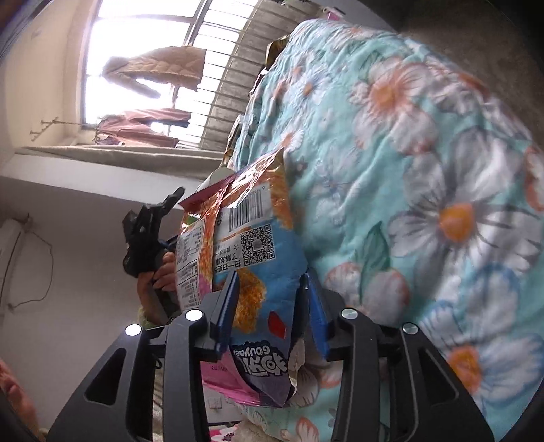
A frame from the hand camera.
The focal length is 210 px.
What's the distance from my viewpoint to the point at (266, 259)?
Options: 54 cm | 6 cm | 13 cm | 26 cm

13 cm

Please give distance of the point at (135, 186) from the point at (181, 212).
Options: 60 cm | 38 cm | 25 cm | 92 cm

38 cm

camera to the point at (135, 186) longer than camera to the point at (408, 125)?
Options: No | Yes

Yes

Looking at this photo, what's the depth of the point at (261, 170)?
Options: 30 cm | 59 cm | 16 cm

16 cm

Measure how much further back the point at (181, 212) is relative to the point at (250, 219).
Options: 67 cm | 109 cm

109 cm

